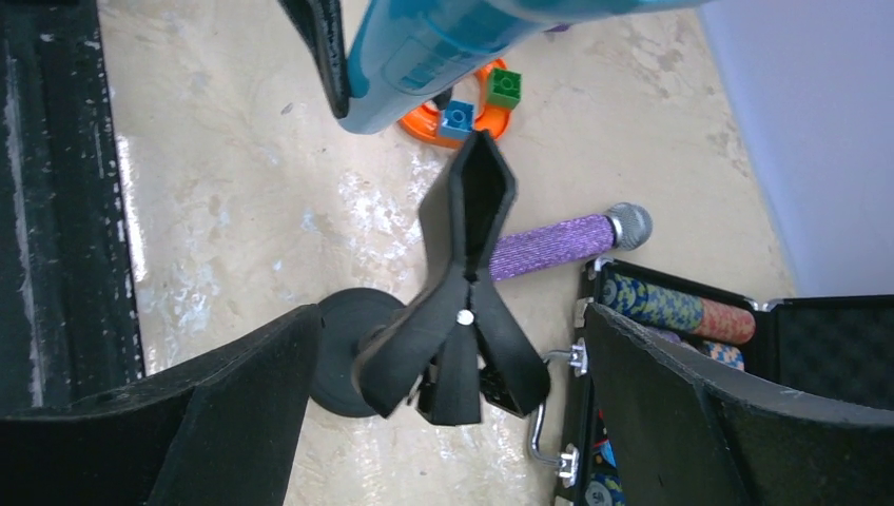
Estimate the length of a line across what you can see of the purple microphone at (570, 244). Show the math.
Real span ≈ 3.9 cm
Edges: (565, 221), (574, 260)
Span in the image = √((574 − 565)² + (260 − 221)²) = 40 px
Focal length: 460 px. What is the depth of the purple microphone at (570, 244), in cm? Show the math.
Distance = focal length × real span / span in the image = 460 × 3.9 / 40 = 44.9 cm
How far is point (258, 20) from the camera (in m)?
0.440
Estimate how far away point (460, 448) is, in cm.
40.6
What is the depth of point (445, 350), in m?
0.116
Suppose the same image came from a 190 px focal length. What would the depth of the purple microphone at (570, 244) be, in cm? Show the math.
Distance = focal length × real span / span in the image = 190 × 3.9 / 40 = 18.5 cm
